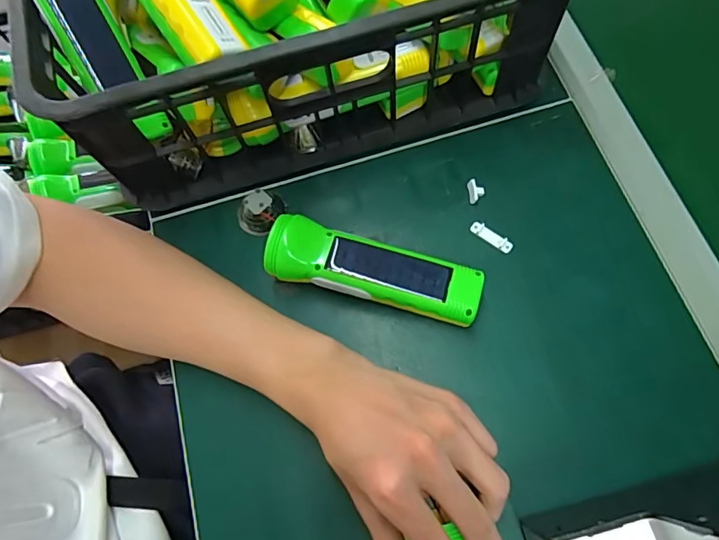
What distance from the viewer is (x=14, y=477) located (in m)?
0.323

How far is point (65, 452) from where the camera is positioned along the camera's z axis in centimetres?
35.5

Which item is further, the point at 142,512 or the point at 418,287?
the point at 142,512

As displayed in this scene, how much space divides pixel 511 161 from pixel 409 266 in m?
0.148

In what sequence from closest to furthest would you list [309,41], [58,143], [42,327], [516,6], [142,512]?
[309,41] → [516,6] → [142,512] → [58,143] → [42,327]

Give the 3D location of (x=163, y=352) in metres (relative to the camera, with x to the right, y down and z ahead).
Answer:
(-0.143, 0.060, 0.356)

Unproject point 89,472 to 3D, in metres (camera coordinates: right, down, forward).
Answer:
(-0.204, 0.153, 0.369)

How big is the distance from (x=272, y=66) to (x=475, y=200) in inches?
7.68

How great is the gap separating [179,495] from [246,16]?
14.83 inches

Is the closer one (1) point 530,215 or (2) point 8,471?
(2) point 8,471

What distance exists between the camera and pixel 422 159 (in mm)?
431

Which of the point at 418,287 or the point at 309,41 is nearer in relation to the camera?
the point at 309,41

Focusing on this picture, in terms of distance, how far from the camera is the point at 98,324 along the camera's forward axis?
35.1 centimetres

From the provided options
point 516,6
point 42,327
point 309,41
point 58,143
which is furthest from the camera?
point 42,327

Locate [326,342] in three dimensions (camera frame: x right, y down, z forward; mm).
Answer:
(-22, 50, 333)

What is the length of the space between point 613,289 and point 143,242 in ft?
1.183

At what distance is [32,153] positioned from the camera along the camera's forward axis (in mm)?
567

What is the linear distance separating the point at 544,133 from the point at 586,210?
0.083m

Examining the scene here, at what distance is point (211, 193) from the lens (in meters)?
0.427

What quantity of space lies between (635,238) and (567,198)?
6.1 centimetres

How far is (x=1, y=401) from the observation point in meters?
0.320

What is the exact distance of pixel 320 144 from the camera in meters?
0.432

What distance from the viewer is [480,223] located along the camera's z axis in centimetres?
40.1
